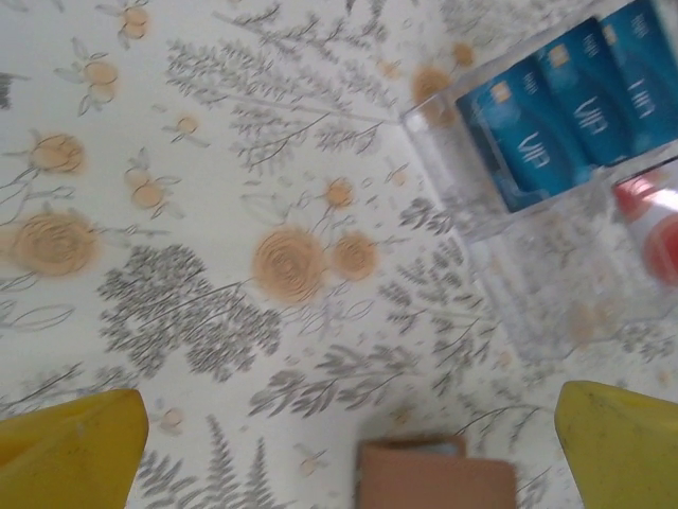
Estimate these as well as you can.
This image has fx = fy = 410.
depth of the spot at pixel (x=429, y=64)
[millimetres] 303
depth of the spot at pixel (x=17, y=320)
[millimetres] 162
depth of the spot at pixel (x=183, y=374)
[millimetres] 189
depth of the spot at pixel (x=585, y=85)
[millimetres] 252
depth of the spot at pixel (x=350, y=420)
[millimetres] 227
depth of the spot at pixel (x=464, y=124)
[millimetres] 276
